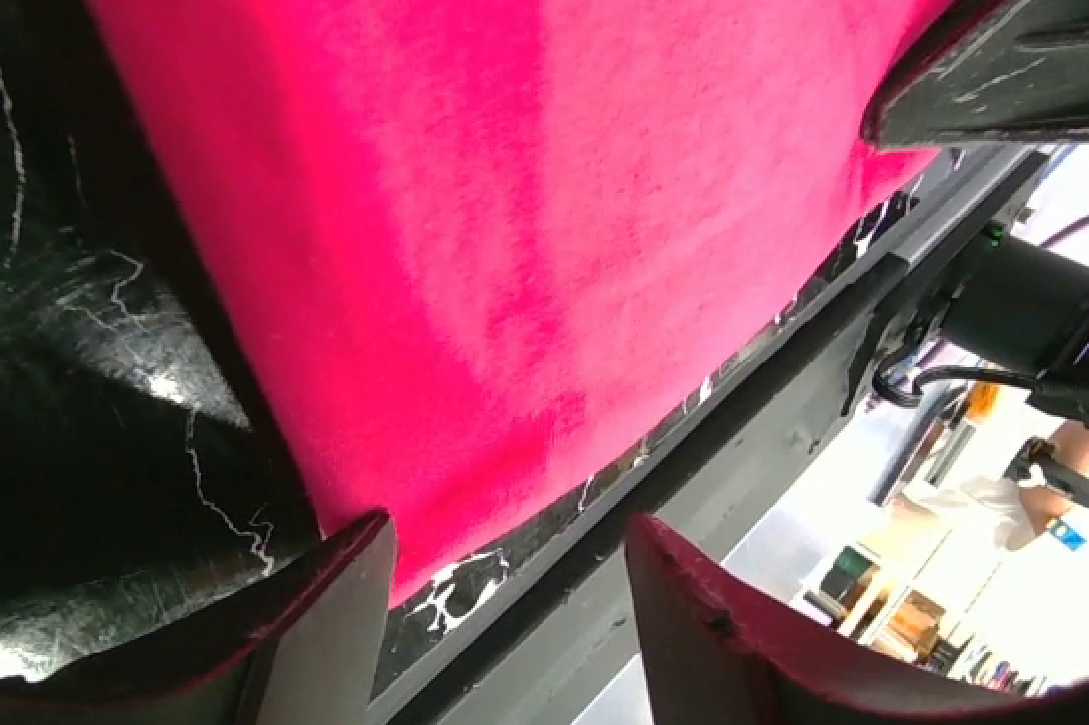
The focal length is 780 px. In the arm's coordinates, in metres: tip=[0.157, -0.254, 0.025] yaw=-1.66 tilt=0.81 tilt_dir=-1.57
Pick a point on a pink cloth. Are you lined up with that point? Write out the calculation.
Pink cloth: pixel (499, 191)
Where the gripper would land if it went straight down: (449, 492)
Gap right in the image ≈ 0.014 m
Gap up in the image ≈ 0.060 m
Image right, in the arm's axes = (cos(yaw), sin(yaw)) = (cos(-1.66), sin(-1.66)) = (-0.089, -0.996)
Image up, in the arm's axes = (-sin(yaw), cos(yaw)) = (0.996, -0.089)
Move = gap right * image right + gap up * image up = 0.014 * (-0.089, -0.996) + 0.060 * (0.996, -0.089) = (0.059, -0.019) m
Target = tip + move = (0.157, -0.254) + (0.059, -0.019) = (0.216, -0.273) m
Distance to move = sqrt(0.059^2 + (-0.019)^2) = 0.062 m
Lined up (within 0.02 m)? 0.062 >= 0.02, so no
